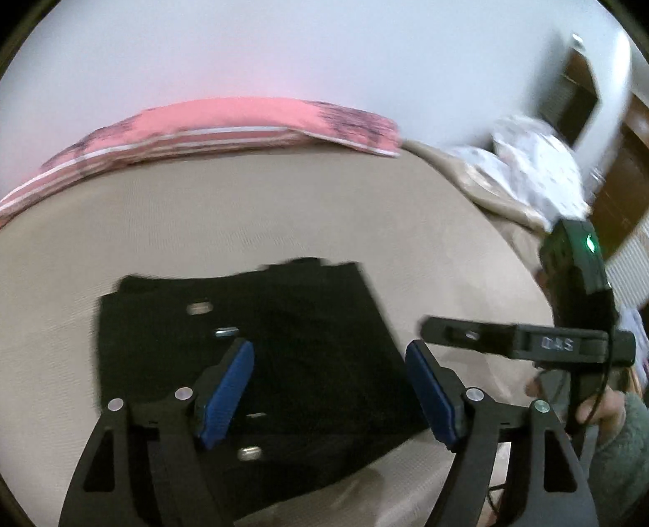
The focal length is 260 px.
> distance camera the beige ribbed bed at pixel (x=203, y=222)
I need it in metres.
roughly 0.298 metres
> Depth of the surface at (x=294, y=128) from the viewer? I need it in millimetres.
roughly 400 millimetres
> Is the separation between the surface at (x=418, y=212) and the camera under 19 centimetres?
no
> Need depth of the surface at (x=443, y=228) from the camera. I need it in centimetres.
roughly 42.1 centimetres
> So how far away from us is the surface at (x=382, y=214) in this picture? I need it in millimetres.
roughly 397 millimetres
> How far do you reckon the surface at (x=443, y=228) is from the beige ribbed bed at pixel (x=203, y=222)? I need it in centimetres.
roughly 38.8 centimetres
